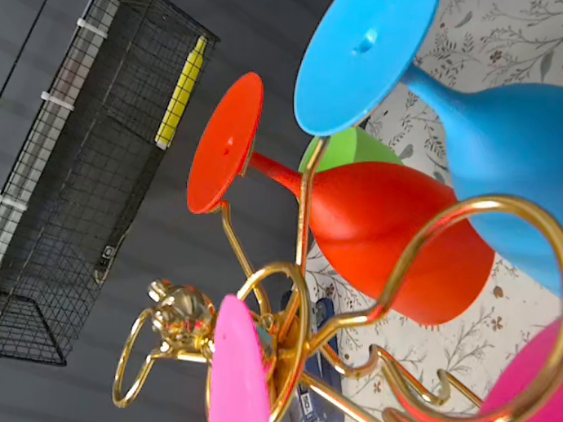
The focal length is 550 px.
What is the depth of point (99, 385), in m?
0.75
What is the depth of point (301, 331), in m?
0.19
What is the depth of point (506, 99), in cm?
22.2
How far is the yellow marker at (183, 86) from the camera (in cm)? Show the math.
Real span ~ 11.9 cm
Opposite edges: (159, 148), (204, 37)
Apparent span = sqrt((204 - 159)**2 + (148 - 37)**2) = 120 px
Depth = focal length * real span / apparent span = 550 * 11.9 / 120 = 54.5 cm
